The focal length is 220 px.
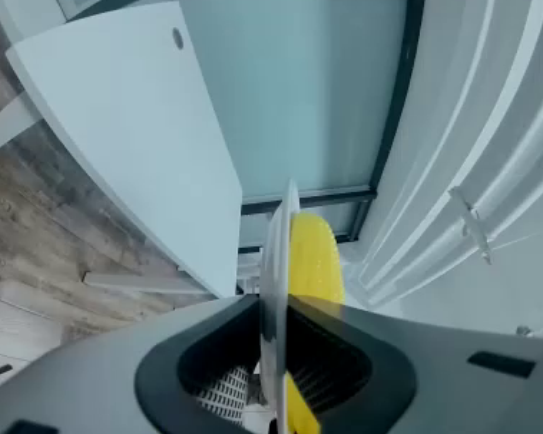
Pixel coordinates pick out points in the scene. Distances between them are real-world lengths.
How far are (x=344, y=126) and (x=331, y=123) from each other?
8.8cm

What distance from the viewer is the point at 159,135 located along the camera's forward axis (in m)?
0.376

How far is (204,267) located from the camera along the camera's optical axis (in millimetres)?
549

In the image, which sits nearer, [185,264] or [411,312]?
[185,264]

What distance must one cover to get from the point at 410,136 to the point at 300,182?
2.722 feet

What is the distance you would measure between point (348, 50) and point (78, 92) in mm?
1061

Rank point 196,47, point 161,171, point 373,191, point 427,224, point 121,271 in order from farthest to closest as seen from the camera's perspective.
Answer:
point 373,191, point 427,224, point 121,271, point 196,47, point 161,171

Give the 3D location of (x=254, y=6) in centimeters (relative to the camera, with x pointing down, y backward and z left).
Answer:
(-84.1, -63.4, 6.9)

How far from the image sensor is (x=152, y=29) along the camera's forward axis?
31.6cm

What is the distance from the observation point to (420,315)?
275.7 centimetres

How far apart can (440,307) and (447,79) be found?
11.084 ft

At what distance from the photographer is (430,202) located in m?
1.197

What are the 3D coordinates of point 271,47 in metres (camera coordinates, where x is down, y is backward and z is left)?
(-0.749, -0.793, 0.000)

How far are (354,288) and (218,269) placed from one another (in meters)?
2.860

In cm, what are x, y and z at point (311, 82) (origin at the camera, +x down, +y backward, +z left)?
(-66.6, -94.2, -20.2)

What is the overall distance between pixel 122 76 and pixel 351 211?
198.3cm

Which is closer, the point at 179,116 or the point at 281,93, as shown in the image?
the point at 179,116

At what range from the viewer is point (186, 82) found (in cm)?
49.5

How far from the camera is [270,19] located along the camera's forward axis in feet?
2.242

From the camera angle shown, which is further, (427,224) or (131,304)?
(427,224)

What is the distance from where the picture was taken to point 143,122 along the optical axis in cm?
32.5

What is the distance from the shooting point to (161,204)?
0.378m

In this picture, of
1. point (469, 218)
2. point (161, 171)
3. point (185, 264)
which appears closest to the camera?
point (161, 171)
